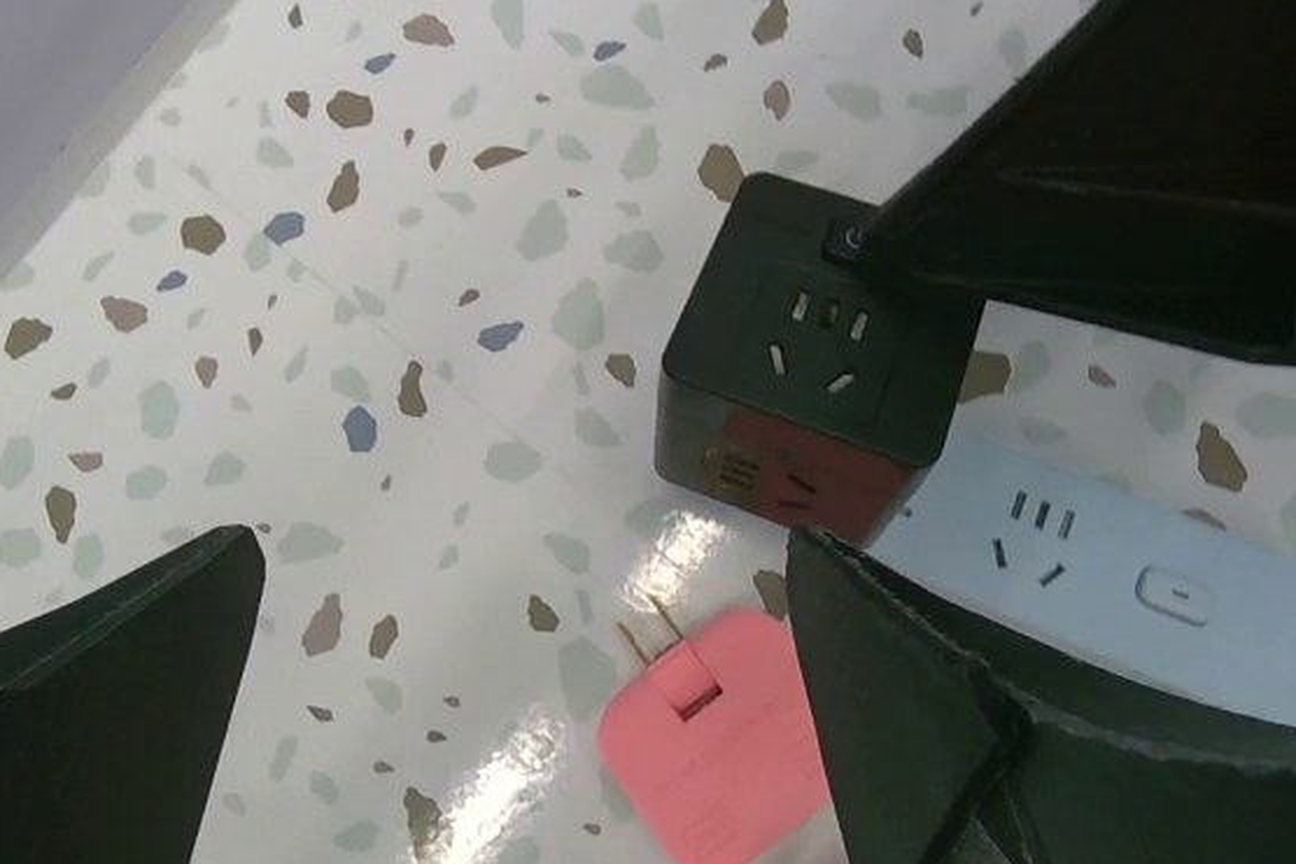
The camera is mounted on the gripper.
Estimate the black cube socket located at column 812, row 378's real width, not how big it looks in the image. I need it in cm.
6.0 cm

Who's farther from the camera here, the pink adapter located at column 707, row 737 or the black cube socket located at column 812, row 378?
the pink adapter

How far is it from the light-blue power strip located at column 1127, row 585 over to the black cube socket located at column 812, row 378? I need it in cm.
11.6 cm

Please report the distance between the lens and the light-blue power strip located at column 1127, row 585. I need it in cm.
23.4 cm

